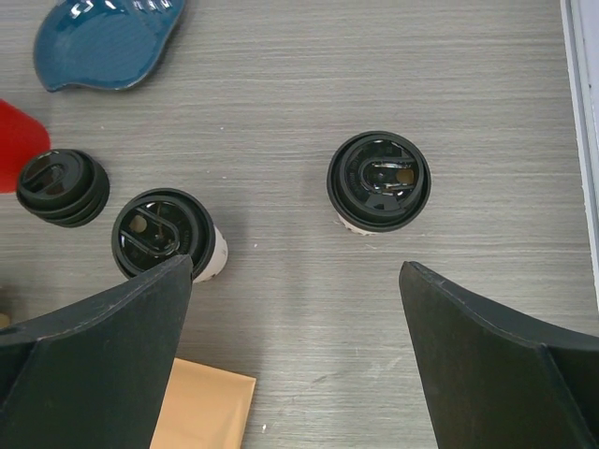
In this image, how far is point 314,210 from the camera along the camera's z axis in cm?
42.5

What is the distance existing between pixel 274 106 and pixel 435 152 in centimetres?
20.3

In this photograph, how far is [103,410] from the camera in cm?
8.4

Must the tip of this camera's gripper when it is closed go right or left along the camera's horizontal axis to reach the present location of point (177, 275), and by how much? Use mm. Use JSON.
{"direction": "left", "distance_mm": 42}

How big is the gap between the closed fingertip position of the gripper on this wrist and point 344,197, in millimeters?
164

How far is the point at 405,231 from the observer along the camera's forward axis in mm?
415

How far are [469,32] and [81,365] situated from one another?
54.0 centimetres

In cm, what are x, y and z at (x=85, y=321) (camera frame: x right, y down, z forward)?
(-4.8, 2.2, 8.1)

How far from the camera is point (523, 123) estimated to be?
1.421ft

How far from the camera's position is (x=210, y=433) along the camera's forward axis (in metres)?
0.378

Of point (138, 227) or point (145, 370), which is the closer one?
point (145, 370)

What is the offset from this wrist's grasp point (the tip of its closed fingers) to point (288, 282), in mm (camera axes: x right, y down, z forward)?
(-11, 47, 261)

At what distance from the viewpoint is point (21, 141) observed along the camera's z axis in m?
0.418

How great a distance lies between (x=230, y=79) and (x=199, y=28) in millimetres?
89

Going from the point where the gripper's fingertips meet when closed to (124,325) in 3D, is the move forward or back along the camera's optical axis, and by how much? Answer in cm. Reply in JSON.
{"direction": "back", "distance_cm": 5.6}

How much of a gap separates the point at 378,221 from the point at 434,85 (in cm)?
24.3

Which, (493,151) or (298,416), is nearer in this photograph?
(298,416)

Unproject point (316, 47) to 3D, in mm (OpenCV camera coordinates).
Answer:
(20, -227, 468)

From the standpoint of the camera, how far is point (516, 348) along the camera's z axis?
0.069m

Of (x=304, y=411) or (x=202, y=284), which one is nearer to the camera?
(x=304, y=411)

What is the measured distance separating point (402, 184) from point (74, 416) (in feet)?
0.898

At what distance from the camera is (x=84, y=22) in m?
0.471

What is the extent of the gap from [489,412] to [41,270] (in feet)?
1.617

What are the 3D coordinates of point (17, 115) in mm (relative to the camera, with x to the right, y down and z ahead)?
(-328, -126, 419)

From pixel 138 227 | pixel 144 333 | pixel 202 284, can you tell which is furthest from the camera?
pixel 202 284

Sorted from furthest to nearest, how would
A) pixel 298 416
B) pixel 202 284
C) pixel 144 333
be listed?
pixel 202 284
pixel 298 416
pixel 144 333

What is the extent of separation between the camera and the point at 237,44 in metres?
0.475
